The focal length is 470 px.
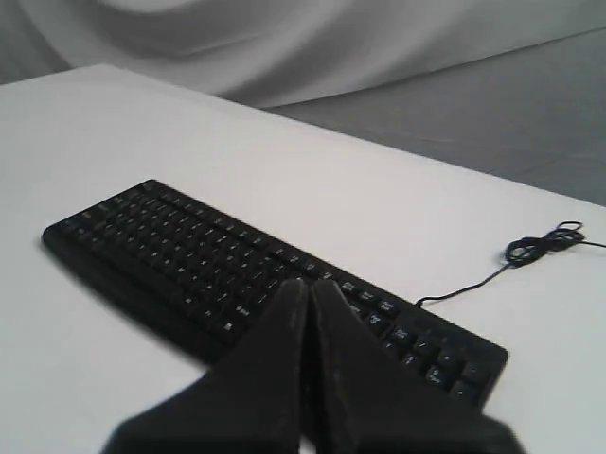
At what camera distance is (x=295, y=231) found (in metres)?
0.53

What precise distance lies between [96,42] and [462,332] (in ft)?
4.22

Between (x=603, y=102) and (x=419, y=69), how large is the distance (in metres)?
0.38

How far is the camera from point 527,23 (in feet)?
3.19

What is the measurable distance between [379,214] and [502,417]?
10.83 inches

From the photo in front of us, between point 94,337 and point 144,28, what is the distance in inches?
40.33

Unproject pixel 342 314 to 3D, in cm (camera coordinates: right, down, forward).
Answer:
(0.8, 2.2, 9.5)

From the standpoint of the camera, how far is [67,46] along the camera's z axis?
1.31m

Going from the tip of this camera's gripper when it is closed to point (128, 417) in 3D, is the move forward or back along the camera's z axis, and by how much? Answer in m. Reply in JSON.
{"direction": "forward", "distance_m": 0.203}

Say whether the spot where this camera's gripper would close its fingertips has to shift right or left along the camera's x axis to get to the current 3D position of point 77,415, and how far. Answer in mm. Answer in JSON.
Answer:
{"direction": "left", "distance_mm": 157}

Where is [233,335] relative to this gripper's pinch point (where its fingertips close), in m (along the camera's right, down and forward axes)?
(-0.056, 0.066, 0.248)

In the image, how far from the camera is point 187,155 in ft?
2.29

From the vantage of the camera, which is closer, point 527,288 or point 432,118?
point 527,288

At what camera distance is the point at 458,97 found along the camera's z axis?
1.10 m

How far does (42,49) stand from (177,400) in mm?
1558

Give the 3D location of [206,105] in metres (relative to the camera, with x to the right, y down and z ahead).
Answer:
(-0.183, -0.198, 0.896)

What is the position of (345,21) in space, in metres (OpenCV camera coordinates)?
(0.099, -0.435, 1.089)

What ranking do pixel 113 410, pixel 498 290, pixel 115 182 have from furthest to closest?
1. pixel 115 182
2. pixel 498 290
3. pixel 113 410

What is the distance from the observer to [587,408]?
0.35 metres

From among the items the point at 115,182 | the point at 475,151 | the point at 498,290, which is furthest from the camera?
the point at 475,151

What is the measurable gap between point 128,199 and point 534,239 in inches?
17.96

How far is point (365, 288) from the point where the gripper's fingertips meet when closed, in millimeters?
301

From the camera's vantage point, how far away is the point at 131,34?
1.24 metres

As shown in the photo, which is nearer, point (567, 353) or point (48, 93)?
point (567, 353)

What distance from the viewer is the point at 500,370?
13.58 inches

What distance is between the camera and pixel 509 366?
0.38 metres

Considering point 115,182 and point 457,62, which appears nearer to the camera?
point 115,182
